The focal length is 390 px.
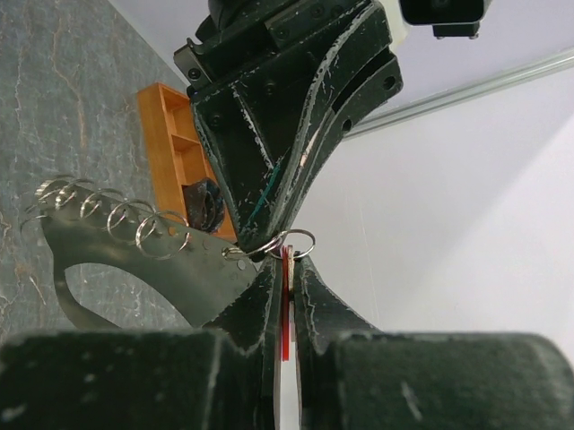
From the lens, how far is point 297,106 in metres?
0.18

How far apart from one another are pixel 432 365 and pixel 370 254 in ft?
2.86

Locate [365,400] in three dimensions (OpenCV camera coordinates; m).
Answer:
(0.006, 0.015, 0.030)

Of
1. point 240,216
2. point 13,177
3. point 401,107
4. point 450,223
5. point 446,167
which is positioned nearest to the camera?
point 240,216

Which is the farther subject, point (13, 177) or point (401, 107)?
point (401, 107)

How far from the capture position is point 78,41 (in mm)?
555

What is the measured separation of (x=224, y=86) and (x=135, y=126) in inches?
19.60

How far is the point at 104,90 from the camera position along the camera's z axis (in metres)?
0.58

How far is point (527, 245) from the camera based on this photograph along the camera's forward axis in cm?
75.2

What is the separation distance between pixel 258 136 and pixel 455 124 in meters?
0.87

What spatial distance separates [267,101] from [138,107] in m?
0.53

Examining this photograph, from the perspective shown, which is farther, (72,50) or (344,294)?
(344,294)

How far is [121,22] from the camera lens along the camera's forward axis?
0.65 meters

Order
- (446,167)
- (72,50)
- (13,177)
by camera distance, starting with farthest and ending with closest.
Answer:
(446,167) → (72,50) → (13,177)

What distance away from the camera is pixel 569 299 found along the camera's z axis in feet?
2.26

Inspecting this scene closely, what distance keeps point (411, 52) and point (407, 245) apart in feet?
1.38

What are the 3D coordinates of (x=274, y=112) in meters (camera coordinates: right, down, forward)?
(-0.006, -0.047, 0.179)

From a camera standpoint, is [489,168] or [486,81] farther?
[486,81]

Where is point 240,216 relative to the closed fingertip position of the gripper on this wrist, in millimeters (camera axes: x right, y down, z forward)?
(-20, -17, 9)

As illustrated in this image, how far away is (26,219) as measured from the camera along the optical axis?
42.0 cm

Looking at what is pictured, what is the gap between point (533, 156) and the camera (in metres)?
0.81

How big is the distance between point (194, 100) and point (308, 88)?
0.06 m

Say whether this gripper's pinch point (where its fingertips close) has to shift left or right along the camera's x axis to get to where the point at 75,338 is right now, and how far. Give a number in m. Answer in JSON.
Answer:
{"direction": "left", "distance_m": 0.019}

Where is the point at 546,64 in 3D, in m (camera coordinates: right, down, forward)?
(0.582, -0.337, 0.852)

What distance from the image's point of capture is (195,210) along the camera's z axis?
1.980 ft

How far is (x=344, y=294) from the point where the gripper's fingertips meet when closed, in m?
0.75

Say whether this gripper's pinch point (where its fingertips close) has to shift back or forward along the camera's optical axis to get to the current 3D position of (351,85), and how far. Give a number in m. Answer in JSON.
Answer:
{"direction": "forward", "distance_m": 0.031}
